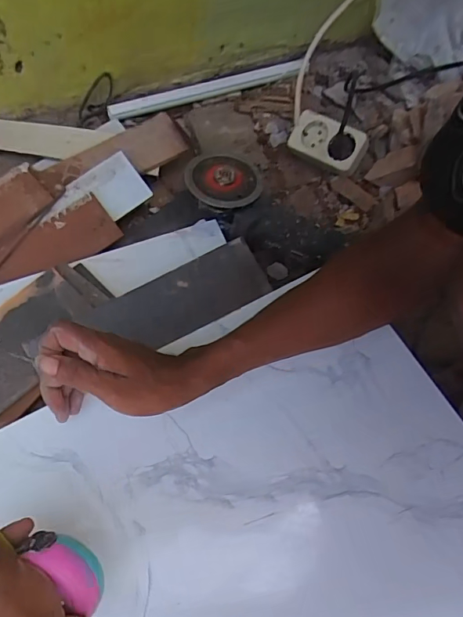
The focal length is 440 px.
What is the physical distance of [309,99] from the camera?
0.808 meters

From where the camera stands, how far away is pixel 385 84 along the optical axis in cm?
81.2

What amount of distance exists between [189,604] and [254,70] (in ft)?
2.489

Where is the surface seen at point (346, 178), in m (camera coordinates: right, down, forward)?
(0.168, -0.187, 0.715)

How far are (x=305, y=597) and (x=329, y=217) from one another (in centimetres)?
51.1

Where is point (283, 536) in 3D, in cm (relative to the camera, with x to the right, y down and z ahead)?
(4.8, 21.1, 38.9)

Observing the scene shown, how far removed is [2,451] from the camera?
388 millimetres

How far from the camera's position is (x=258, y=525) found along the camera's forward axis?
0.391m

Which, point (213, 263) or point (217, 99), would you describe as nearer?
point (213, 263)

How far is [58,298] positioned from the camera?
0.505 metres

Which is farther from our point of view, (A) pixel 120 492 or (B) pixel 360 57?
(B) pixel 360 57

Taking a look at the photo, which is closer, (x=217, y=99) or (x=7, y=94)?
(x=7, y=94)

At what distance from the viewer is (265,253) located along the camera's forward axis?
60.8cm

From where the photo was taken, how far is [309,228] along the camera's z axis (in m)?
0.601

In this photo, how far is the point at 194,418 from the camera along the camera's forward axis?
42.7cm

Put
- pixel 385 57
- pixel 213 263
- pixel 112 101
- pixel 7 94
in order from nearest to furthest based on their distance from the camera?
pixel 213 263 < pixel 7 94 < pixel 112 101 < pixel 385 57

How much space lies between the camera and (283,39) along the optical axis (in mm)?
747

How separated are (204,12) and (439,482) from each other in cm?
66.6

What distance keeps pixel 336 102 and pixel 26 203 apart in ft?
1.730

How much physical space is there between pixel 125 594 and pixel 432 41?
35.12 inches

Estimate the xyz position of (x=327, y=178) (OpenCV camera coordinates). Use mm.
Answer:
(139, -188, 716)

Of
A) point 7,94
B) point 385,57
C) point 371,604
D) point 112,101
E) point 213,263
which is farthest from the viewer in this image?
point 385,57

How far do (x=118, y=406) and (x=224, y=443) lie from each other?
0.414 ft
